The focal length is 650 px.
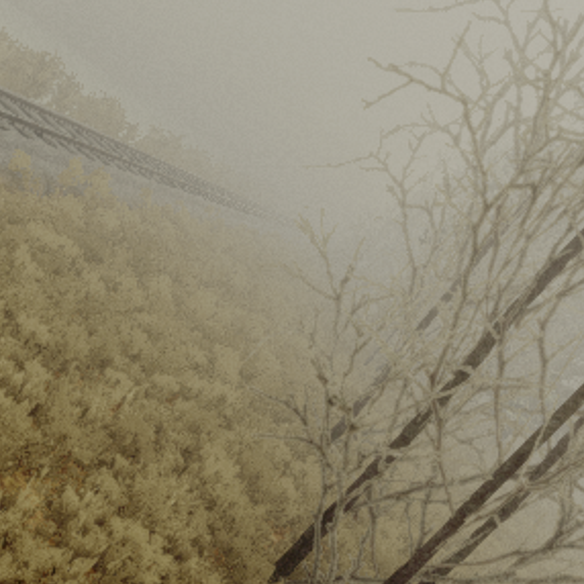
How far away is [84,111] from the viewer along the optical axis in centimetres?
2446

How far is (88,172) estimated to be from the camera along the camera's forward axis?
15.7 m

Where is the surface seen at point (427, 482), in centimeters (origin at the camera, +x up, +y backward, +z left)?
(-190, -698, -132)

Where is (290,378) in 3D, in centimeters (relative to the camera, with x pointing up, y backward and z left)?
(-176, -1386, 11)

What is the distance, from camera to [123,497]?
244 inches

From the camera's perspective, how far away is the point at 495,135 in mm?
12225

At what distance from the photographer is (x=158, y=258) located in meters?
13.7

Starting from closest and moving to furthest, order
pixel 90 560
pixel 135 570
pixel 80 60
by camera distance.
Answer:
pixel 90 560
pixel 135 570
pixel 80 60

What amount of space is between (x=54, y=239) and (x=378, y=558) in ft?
21.4

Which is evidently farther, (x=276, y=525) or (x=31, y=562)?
(x=276, y=525)

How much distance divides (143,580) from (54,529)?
0.87m

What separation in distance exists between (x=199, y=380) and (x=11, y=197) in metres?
4.49

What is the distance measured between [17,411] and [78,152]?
11711mm

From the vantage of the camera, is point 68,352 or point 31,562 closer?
point 31,562

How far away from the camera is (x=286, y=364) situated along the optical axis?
14064 mm

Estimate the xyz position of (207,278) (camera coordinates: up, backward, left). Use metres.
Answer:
(0.38, -16.31, 2.21)

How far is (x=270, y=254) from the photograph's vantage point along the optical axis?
2786 cm

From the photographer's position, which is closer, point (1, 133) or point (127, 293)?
point (127, 293)

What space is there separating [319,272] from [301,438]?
105ft

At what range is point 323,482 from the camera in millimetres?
6463

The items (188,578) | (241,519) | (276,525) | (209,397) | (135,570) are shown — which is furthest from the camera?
(209,397)
